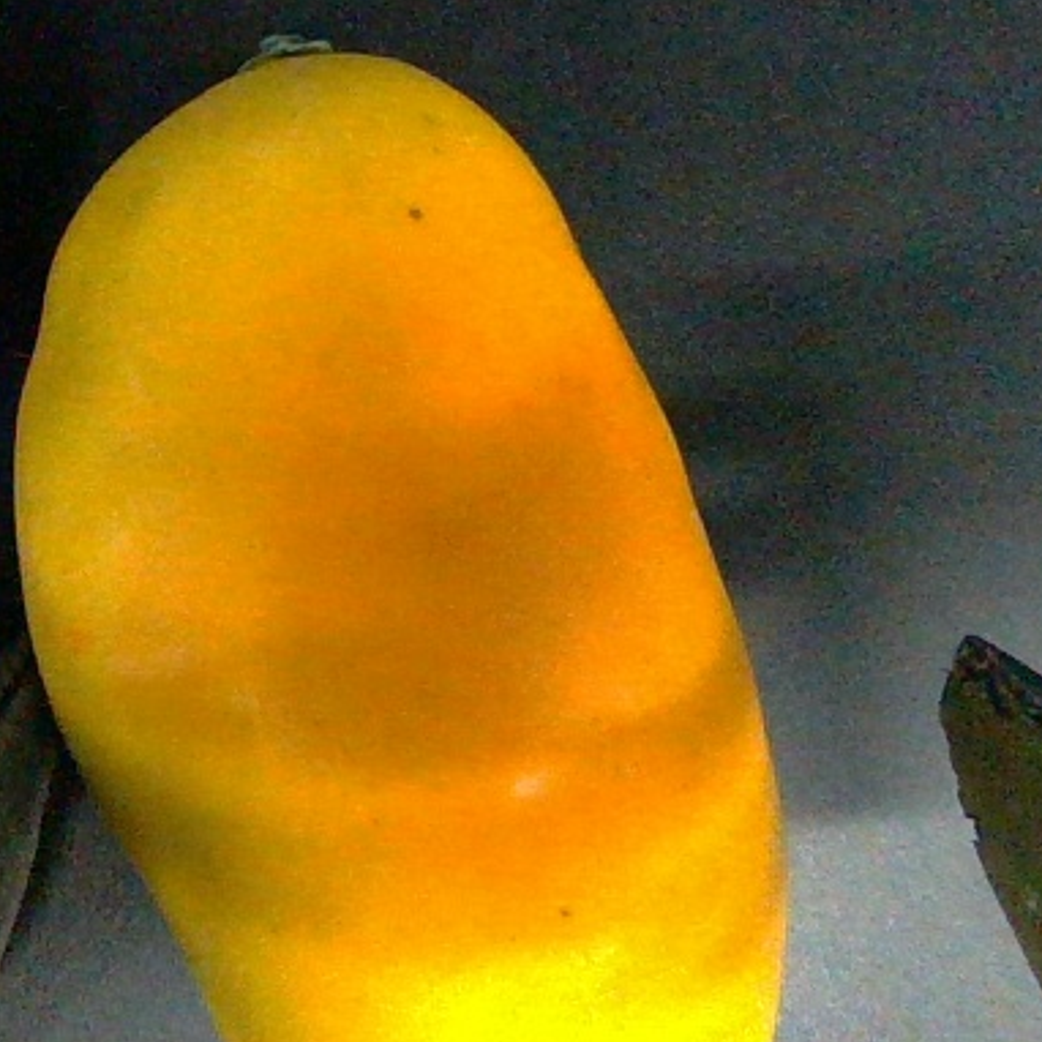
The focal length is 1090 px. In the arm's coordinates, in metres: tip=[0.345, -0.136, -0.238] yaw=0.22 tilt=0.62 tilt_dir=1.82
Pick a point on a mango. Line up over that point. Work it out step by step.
Mango: pixel (388, 574)
Spot straight below the gripper: (471, 665)
Gap right in the image: about -0.008 m
Gap up in the image: about 0.010 m
Image right, in the arm's axes = (cos(yaw), sin(yaw)) = (cos(0.22), sin(0.22)) = (0.976, 0.218)
Image up, in the arm's axes = (-sin(yaw), cos(yaw)) = (-0.218, 0.976)
Move = gap right * image right + gap up * image up = -0.008 * (0.976, 0.218) + 0.010 * (-0.218, 0.976) = (-0.010, 0.008) m
New position = tip + move = (0.345, -0.136) + (-0.010, 0.008) = (0.335, -0.128) m
Length of the move = sqrt((-0.010)^2 + 0.008^2) = 0.013 m
Lined up before the move (within 0.02 m)? 0.013 < 0.02, so yes
